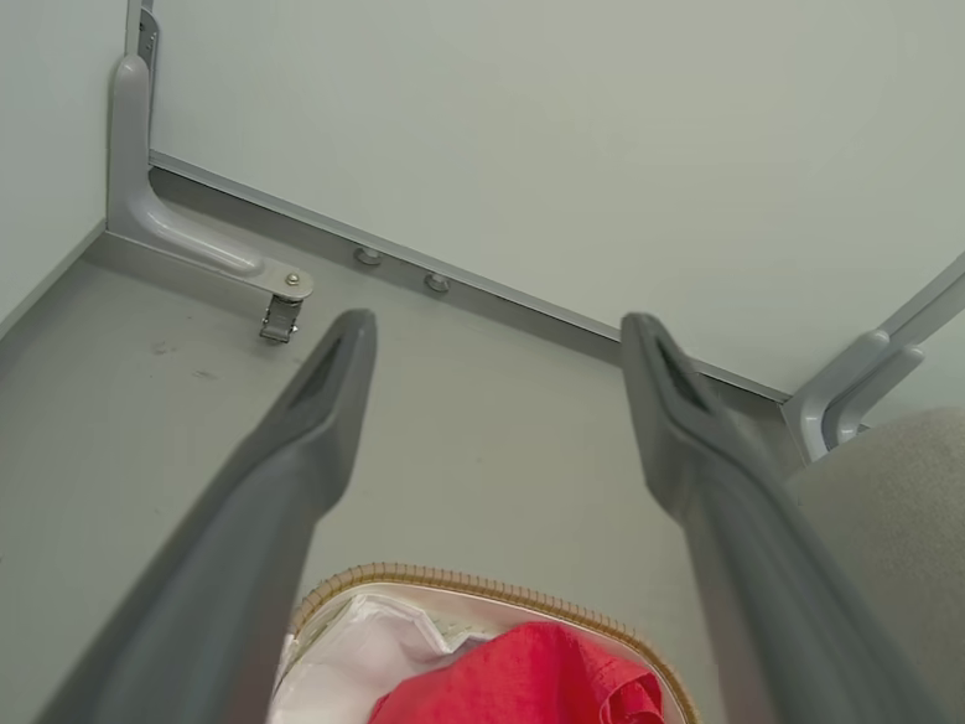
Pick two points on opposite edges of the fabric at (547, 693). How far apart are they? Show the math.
Real size ≈ 18.4 cm
Edges: (392, 693), (659, 693)
Size in the image = 659 - 392 = 267 px
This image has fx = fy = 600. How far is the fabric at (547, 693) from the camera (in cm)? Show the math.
Depth = focal length × real size / size in the image = 600 × 18.4 / 267 = 41.3 cm
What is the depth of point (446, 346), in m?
0.775
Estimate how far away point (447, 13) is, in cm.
57.1
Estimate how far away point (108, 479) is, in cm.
49.8
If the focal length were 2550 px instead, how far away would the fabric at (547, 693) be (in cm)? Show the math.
Depth = focal length × real size / size in the image = 2550 × 18.4 / 267 = 175.7 cm
